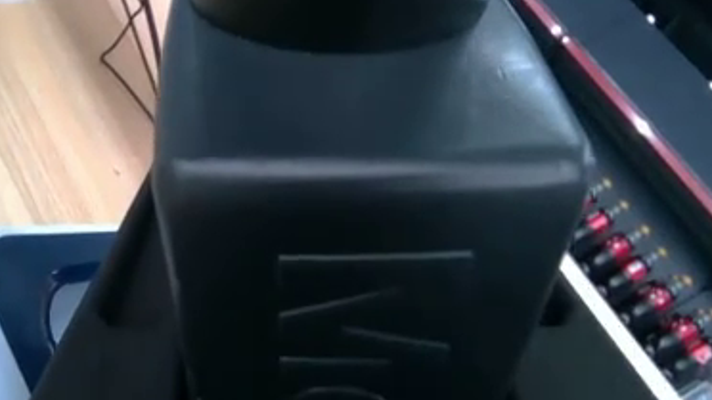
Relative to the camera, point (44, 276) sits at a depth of 0.117 meters.
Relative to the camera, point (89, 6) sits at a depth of 0.468 meters.
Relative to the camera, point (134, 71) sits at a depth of 0.481 meters.
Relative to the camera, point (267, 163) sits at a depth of 0.053 meters.
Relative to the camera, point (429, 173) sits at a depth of 0.055 meters.
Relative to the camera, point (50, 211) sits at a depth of 0.258 meters.
